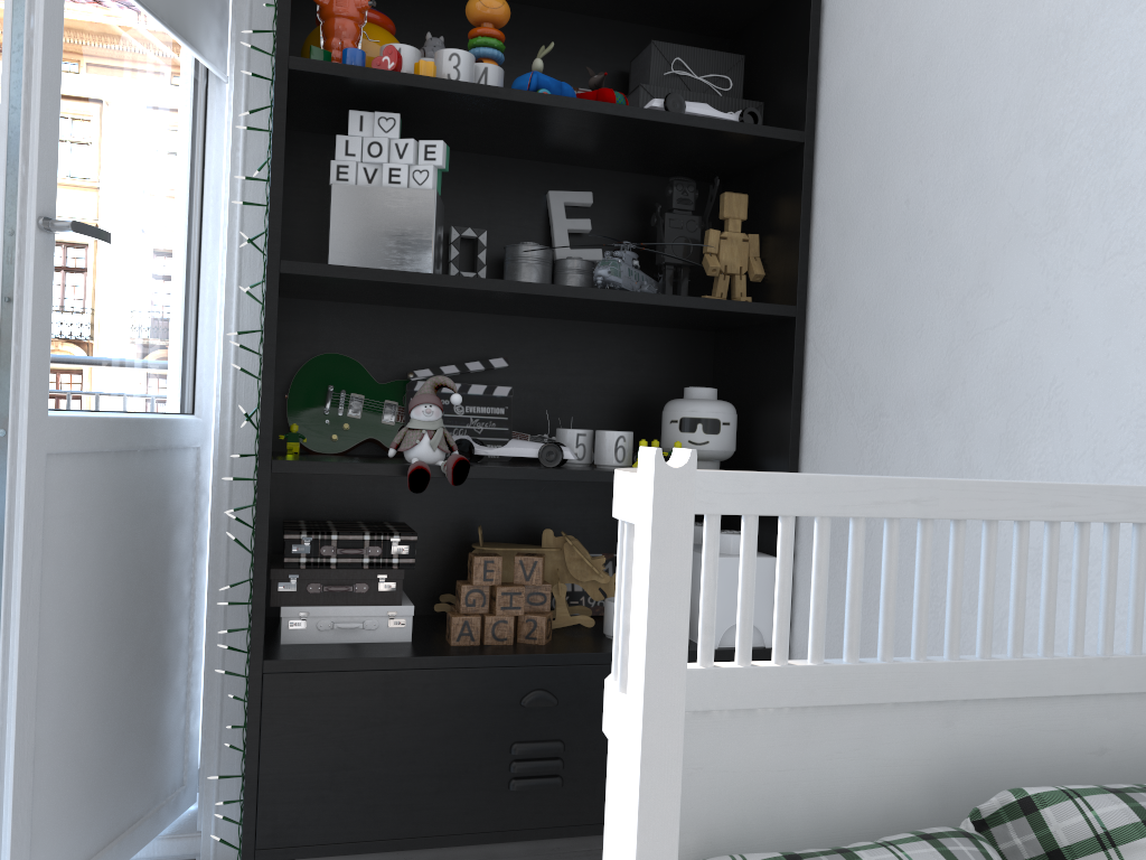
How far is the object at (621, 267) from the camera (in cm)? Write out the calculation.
Edge pixels: (554, 260), (688, 271)
Actual size ≈ 24.5 cm
Size in pixels = sqrt((688 - 554)^2 + (271 - 260)^2) = 134 px
Focal length ≈ 990 px
Distance = focal length * actual size / size in pixels = 990 * 24.5 / 134 = 181.0 cm
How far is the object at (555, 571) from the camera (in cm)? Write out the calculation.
Edge pixels: (439, 600), (594, 622)
Actual size ≈ 29.2 cm
Size in pixels = sqrt((594 - 439)^2 + (622 - 600)^2) = 157 px
Distance = focal length * actual size / size in pixels = 990 * 29.2 / 157 = 184.1 cm
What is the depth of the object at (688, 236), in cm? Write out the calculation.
Edge pixels: (691, 179), (662, 292)
Actual size ≈ 22.2 cm
Size in pixels = sqrt((691 - 662)^2 + (292 - 179)^2) = 117 px
Distance = focal length * actual size / size in pixels = 990 * 22.2 / 117 = 187.8 cm
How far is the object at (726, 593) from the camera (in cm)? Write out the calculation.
Edge pixels: (732, 530), (732, 648)
Actual size ≈ 22.2 cm
Size in pixels = 648 - 530 = 118 px
Distance = focal length * actual size / size in pixels = 990 * 22.2 / 118 = 186.3 cm
